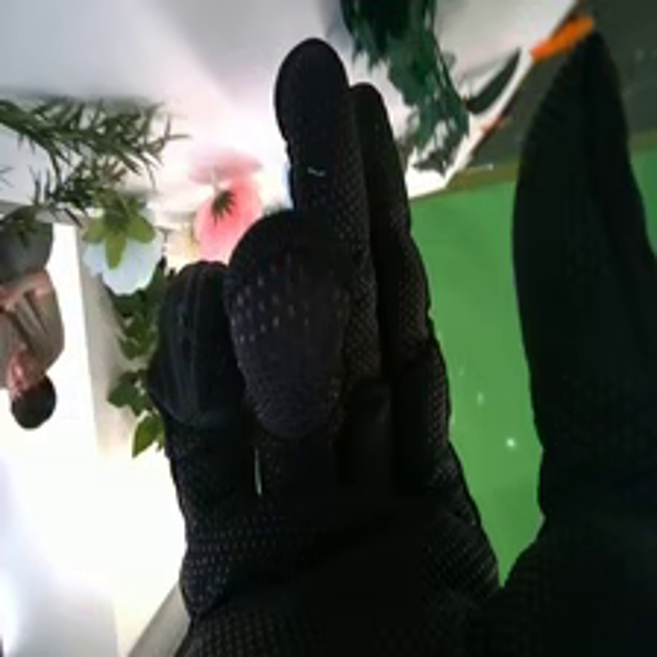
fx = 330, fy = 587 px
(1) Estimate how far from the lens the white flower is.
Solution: It's 22 centimetres away.
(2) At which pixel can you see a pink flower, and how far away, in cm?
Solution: (227,221), 22 centimetres
